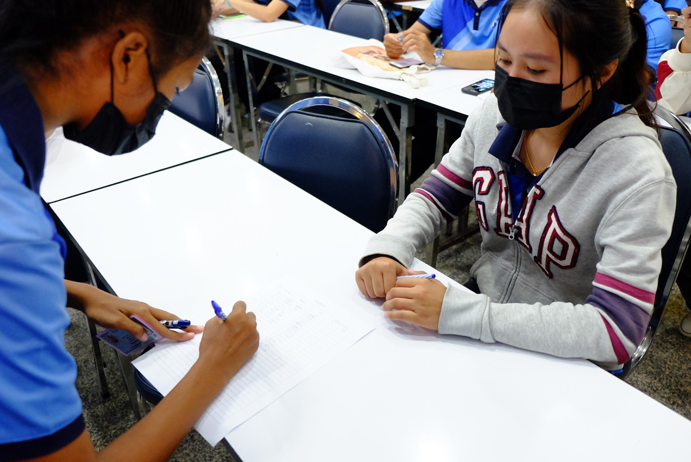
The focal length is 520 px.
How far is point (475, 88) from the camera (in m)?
2.055
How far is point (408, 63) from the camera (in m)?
2.340
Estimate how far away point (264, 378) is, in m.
0.840
